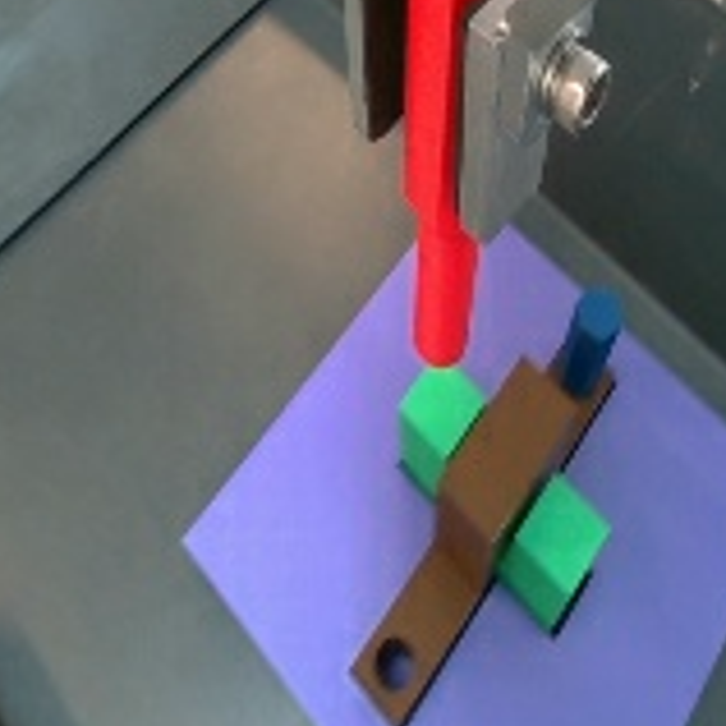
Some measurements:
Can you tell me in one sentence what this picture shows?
A gripper reaches down over a purple board where a brown bracket straddles a green block, with a blue peg standing at one end of the bracket.
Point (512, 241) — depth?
42.9 centimetres
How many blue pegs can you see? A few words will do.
Just one blue peg.
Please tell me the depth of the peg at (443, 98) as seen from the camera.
13.3 centimetres
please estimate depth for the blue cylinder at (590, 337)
33.6 centimetres
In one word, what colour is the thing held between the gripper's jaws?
Red
